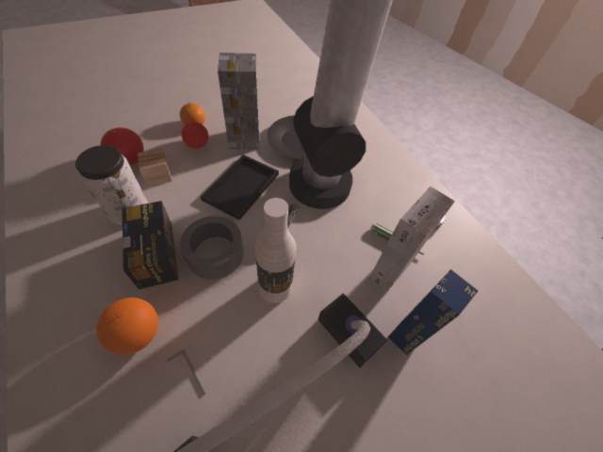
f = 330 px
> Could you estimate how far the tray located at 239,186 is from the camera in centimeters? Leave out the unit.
71
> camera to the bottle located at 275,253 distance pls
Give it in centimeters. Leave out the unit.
45
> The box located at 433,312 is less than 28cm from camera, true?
no
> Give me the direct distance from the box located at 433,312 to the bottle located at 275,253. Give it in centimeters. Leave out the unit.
22
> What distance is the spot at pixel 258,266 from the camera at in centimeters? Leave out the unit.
49
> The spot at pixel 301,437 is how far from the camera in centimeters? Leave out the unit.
46
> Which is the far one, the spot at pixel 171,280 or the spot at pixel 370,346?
spot at pixel 171,280
